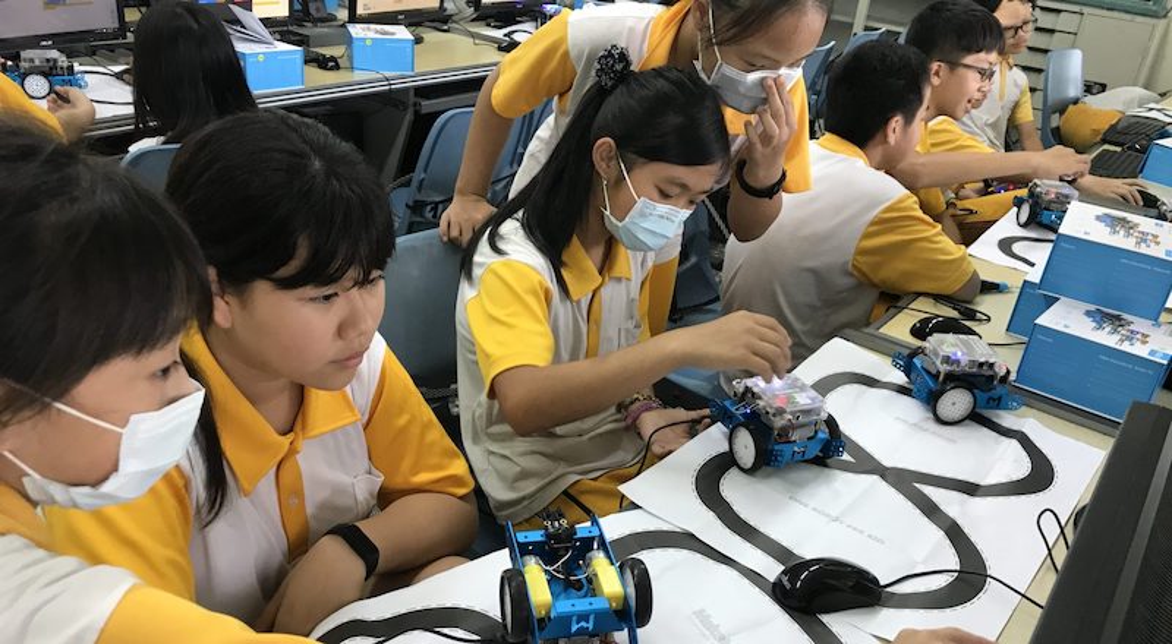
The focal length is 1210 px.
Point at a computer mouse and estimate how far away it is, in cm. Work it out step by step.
Pixel: (826, 586)
Endpoints: (774, 586), (882, 587)
Span in pixels = sqrt((882 - 774)**2 + (587 - 586)**2) = 108 px
Actual span ~ 10.6 cm
Depth = focal length * actual span / span in pixels = 1210 * 10.6 / 108 = 118.8 cm
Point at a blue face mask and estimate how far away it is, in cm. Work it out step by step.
Pixel: (643, 220)
Endpoints: (602, 198), (674, 234)
Span in pixels = sqrt((674 - 602)**2 + (234 - 198)**2) = 80 px
Actual span ~ 10.4 cm
Depth = focal length * actual span / span in pixels = 1210 * 10.4 / 80 = 157.3 cm
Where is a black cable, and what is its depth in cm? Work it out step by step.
Pixel: (960, 573)
Endpoints: (881, 586), (1043, 606)
Span in pixels = sqrt((1043 - 881)**2 + (606 - 586)**2) = 163 px
Actual span ~ 16.8 cm
Depth = focal length * actual span / span in pixels = 1210 * 16.8 / 163 = 124.7 cm
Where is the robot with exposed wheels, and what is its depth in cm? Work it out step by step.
Pixel: (777, 423)
Endpoints: (711, 409), (841, 435)
Span in pixels = sqrt((841 - 711)**2 + (435 - 409)**2) = 133 px
Actual span ~ 15.0 cm
Depth = focal length * actual span / span in pixels = 1210 * 15.0 / 133 = 136.5 cm
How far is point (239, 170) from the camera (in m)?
1.111
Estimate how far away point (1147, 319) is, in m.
1.637
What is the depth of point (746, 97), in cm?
163.5
